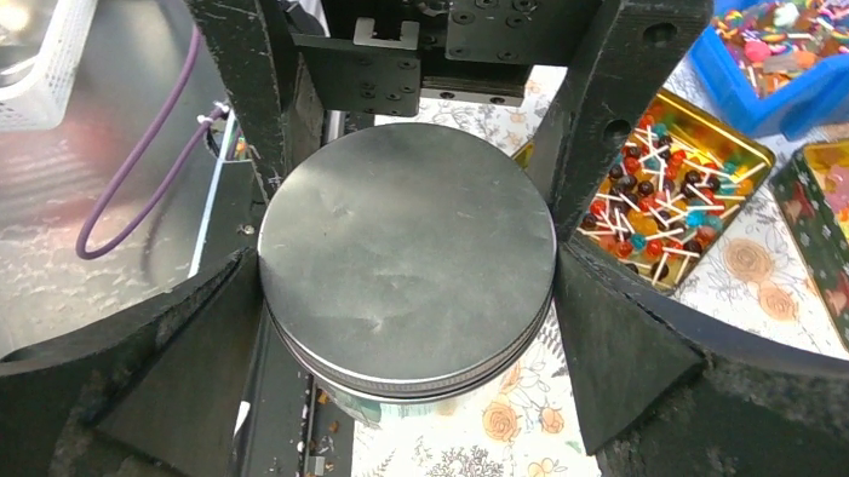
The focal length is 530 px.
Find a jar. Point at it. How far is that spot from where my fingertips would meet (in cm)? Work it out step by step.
Where the fingertips would meet: at (406, 257), depth ≈ 14.9 cm
Jar: at (409, 246), depth ≈ 14.1 cm
Forward = object depth - fingertip depth = 14.1 - 14.9 = -0.8 cm
Right of the fingertips ≈ 0.1 cm
Down from the fingertips ≈ -0.4 cm
Distance = √(forward² + right² + down²) = √((-0.8)² + 0.1² + (-0.4)²) = 0.9 cm
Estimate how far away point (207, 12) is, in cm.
13.3
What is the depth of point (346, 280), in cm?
13.6
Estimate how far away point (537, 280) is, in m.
0.136
